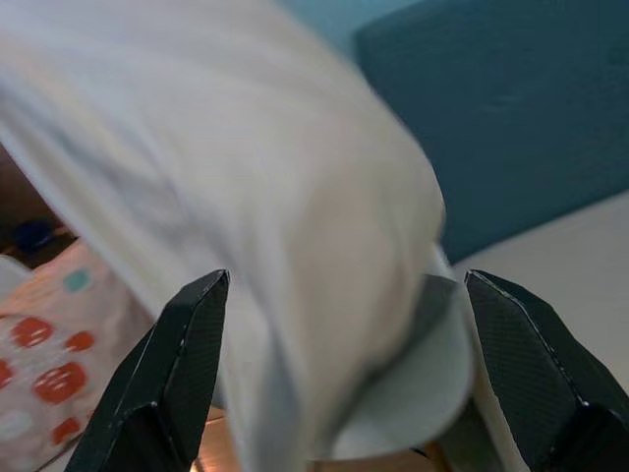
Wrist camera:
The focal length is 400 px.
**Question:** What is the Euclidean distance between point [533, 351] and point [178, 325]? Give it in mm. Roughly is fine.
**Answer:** 72 mm

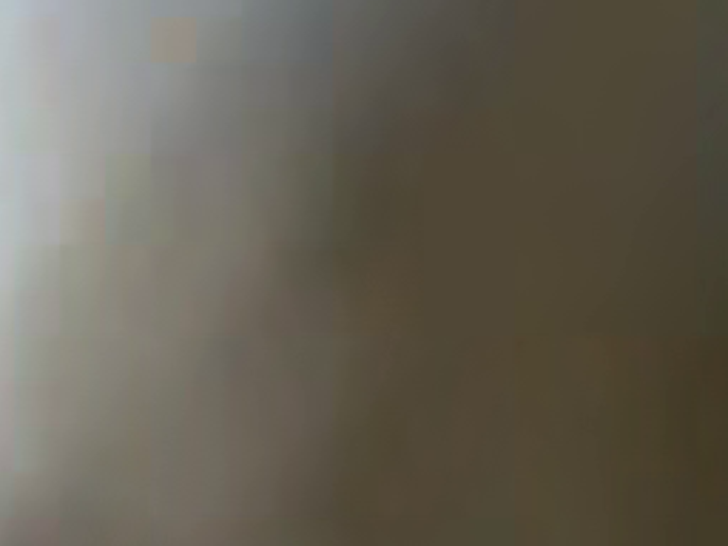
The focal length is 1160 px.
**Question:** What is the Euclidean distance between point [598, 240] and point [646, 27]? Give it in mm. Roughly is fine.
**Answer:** 27 mm

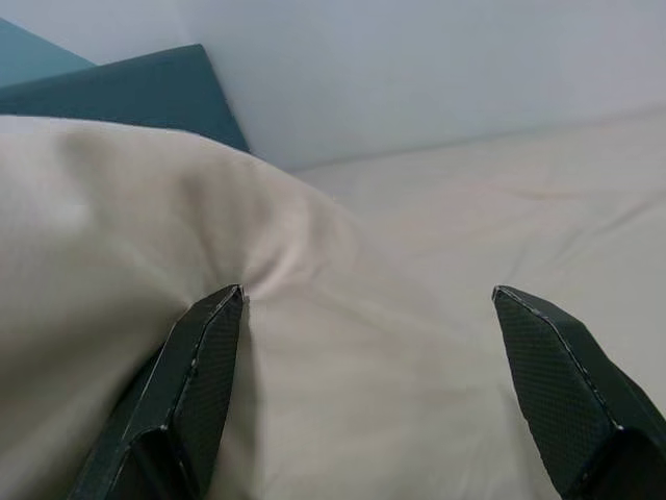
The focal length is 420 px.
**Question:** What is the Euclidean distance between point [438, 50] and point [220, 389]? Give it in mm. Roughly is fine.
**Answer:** 896 mm

